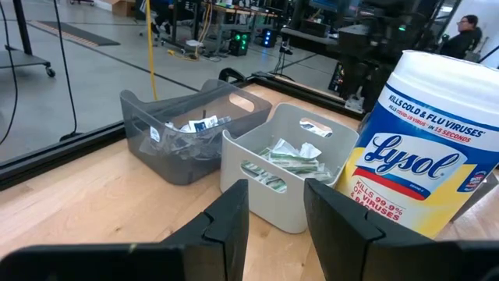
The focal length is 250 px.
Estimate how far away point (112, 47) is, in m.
3.251
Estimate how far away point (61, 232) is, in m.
0.227
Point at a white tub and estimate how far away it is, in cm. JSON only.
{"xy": [425, 160], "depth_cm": 19.8}
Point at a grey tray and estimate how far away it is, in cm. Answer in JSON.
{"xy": [168, 156], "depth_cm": 29.5}
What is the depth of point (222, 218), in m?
0.070
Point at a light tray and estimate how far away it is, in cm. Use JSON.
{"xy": [265, 199], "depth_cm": 28.3}
